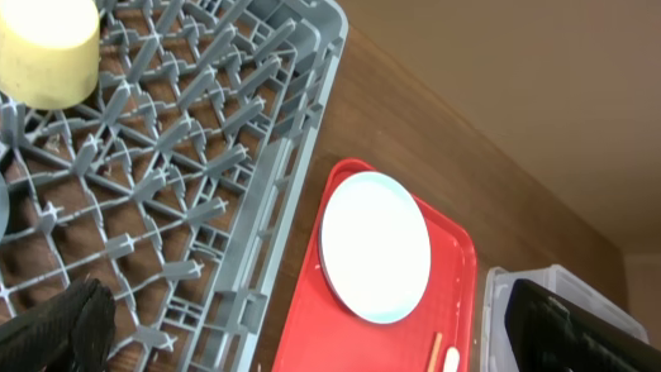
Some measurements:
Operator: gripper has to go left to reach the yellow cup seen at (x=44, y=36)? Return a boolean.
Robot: true
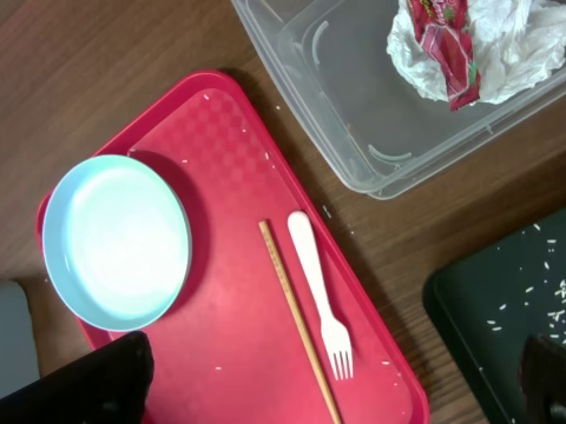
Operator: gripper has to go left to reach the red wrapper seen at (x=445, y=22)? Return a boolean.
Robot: false
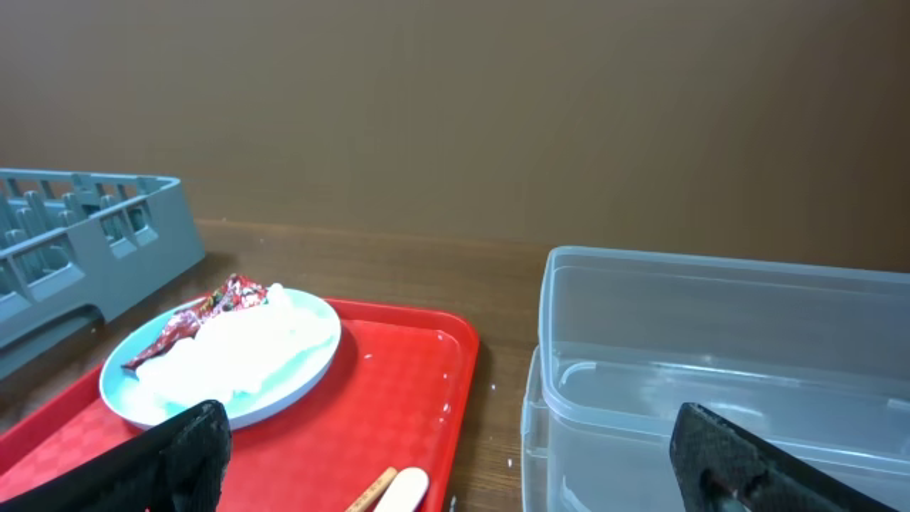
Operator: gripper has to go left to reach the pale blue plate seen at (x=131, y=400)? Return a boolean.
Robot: true
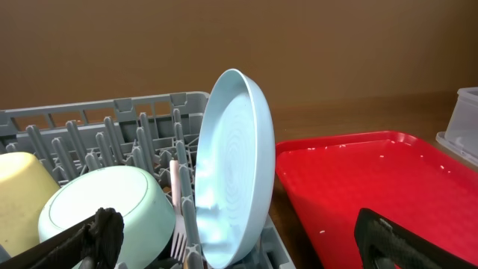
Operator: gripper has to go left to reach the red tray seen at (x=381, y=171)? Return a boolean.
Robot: false
